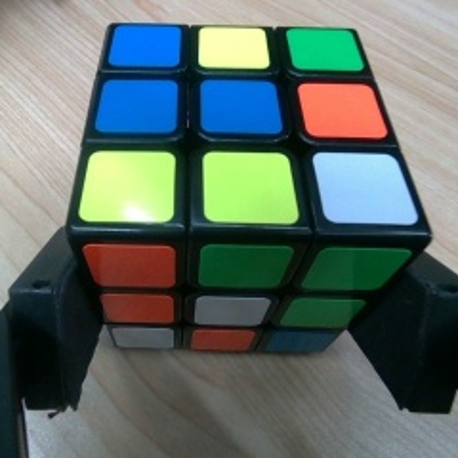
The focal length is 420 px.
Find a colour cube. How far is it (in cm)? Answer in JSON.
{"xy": [247, 224], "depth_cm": 5.6}
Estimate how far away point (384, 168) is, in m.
0.061
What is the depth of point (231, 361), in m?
0.108
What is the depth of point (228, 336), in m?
0.087
